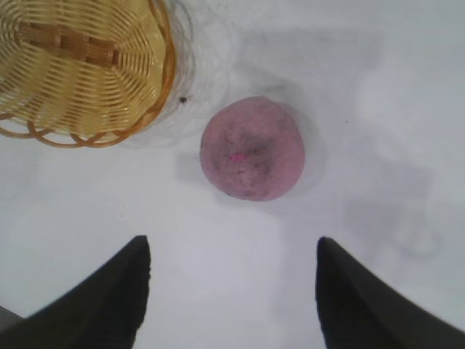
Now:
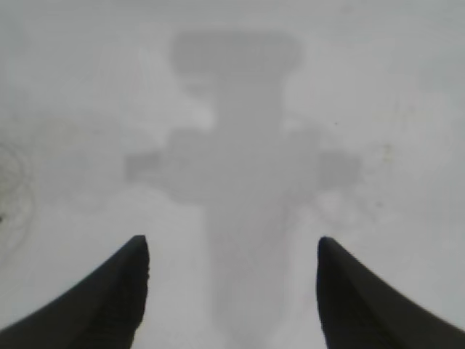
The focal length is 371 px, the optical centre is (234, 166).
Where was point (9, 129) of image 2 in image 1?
[236, 10]
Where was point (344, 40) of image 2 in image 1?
out of view
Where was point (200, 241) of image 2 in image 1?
[381, 203]
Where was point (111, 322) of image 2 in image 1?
on the gripper
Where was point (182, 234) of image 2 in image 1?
[366, 188]
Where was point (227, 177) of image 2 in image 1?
[448, 143]
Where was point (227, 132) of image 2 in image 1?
out of view
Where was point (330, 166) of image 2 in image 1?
out of view
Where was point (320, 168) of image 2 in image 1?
out of view
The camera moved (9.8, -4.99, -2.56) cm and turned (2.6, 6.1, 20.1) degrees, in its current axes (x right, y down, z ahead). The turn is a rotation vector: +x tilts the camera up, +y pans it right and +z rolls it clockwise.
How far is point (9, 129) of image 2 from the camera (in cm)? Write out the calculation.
Match in image 1: (236, 10)
Lens distortion: small
Without the rotation = (236, 10) rotated by (-2.6, -6.1, -20.1) degrees = (147, 43)
Shift in x = 147 - 9 = 138 px
Pixels from centre = 147 - 234 = -87 px
Depth = (focal length * move right - pixels from centre * move ahead) / shift = (371 * 9.8 - (-87) * (-2.56)) / 138 = (3635.8 - 222.72) / 138 = 3413.08 / 138 = 24.7 cm
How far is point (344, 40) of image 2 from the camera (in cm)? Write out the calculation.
Match in image 1: out of view, so can't triangulate
Estimated depth ≈ 27.2 cm
